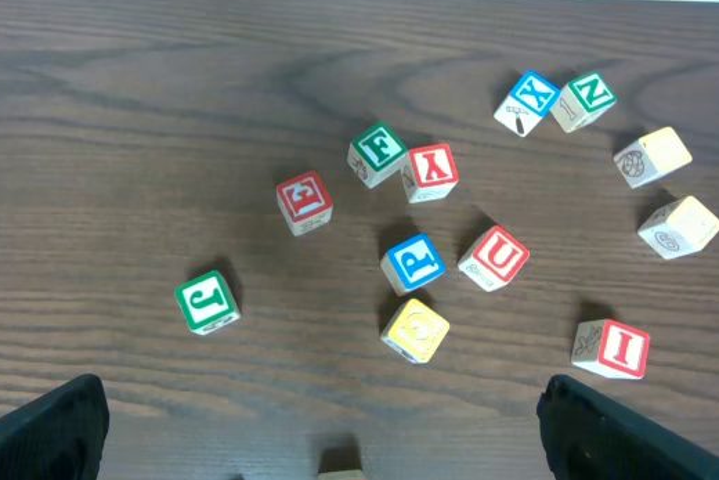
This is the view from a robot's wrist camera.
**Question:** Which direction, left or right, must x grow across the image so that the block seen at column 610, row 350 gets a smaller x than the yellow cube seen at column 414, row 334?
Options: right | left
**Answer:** left

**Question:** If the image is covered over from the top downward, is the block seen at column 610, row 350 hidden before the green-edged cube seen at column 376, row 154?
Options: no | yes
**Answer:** no

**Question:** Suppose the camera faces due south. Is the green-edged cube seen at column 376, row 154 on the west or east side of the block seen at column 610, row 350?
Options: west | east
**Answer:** east

